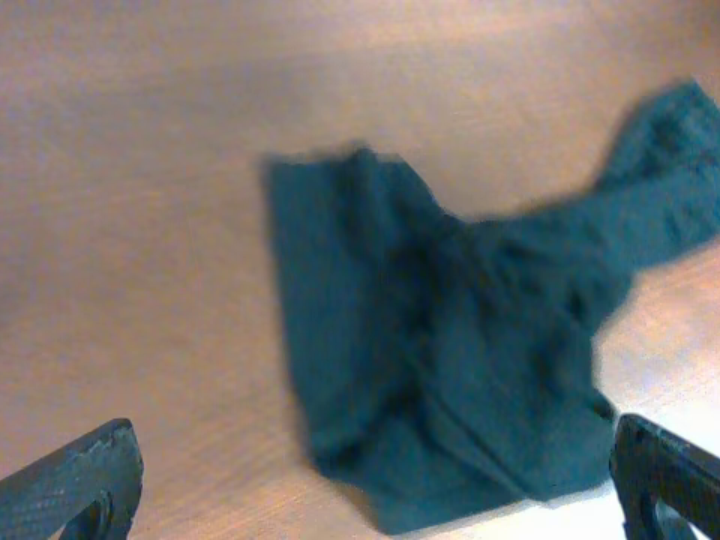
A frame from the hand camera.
10 inches forward along the gripper axis — would that still leave it short of the garment seen at 446,309? Reply YES or NO.
NO.
Looking at the gripper, is the garment seen at 446,309 off to its left or its right?
Right.
